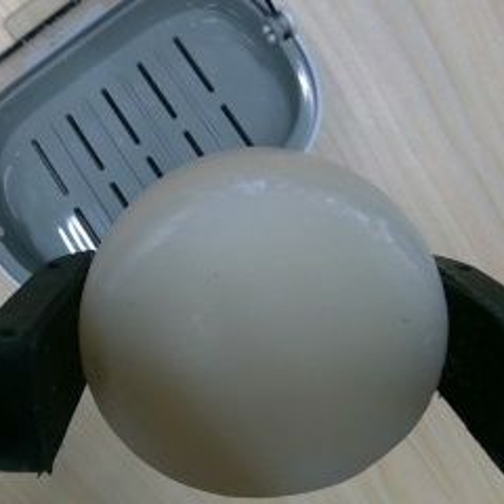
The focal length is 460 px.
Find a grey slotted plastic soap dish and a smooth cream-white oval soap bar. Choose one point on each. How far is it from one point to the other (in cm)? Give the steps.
Grey slotted plastic soap dish: pixel (141, 85), depth ≈ 17.9 cm
Smooth cream-white oval soap bar: pixel (263, 322), depth ≈ 7.5 cm
Gap in the image plane ≈ 8.5 cm
Depth gap = 17.9 − 7.5 = 10.4 cm
Distance = √(gap in the image plane² + depth gap²) = √(8.5² + 10.4²) = 13.4 cm
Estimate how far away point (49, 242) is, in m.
0.19
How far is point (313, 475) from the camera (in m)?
0.08
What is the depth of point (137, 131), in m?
0.18
